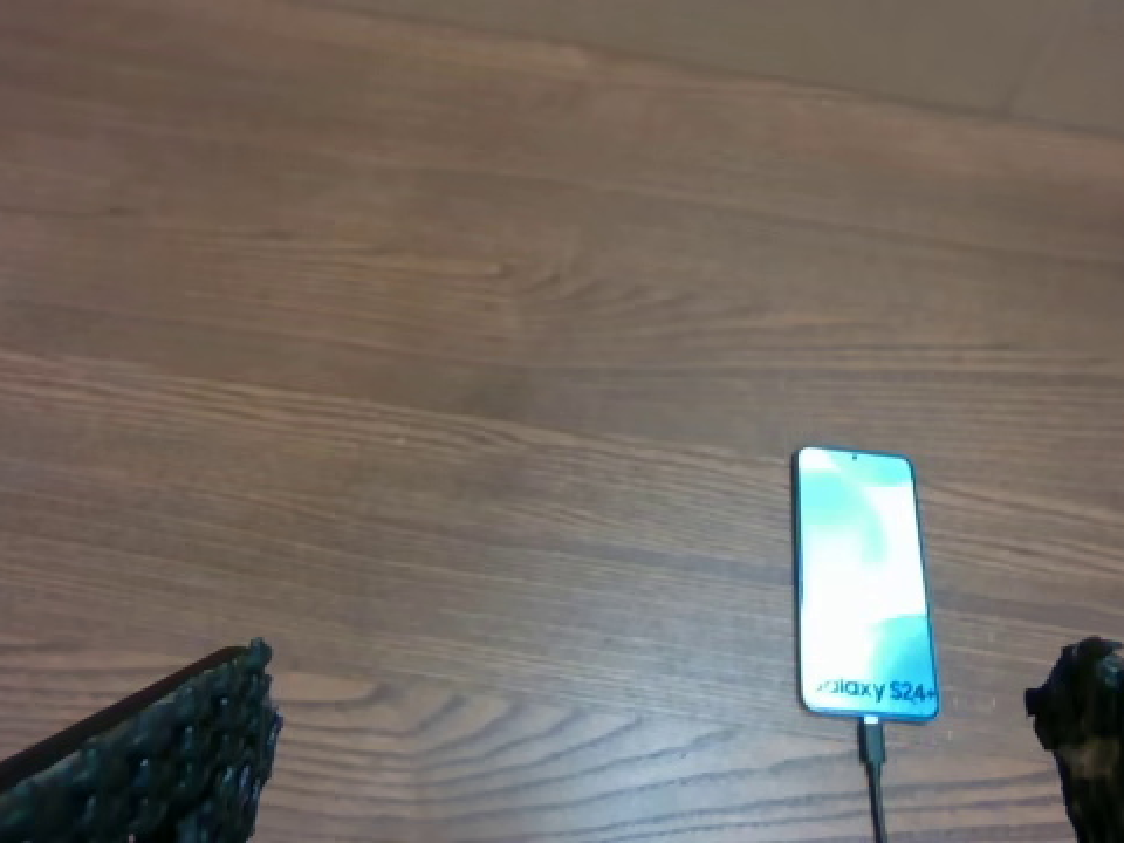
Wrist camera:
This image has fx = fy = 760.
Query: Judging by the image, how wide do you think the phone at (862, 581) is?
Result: 7.5 centimetres
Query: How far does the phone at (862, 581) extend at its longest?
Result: 15.4 centimetres
